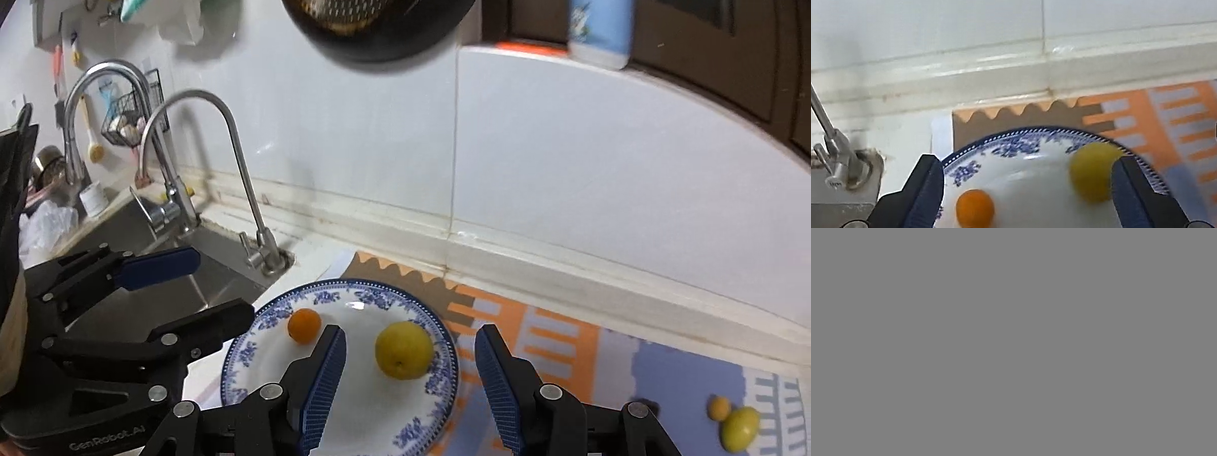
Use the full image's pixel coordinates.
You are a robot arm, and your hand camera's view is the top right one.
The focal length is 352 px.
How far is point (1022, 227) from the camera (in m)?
0.262
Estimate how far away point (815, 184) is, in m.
0.317
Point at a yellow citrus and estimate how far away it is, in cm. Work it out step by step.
Location: (1092, 172)
Endpoints: (1082, 200), (1103, 141)
Size in pixels = sqrt((1103 - 1082)**2 + (200 - 141)**2) = 63 px
Real size ~ 4.9 cm
Depth = focal length * real size / size in pixels = 352 * 4.9 / 63 = 27.4 cm
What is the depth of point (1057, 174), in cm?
30.0
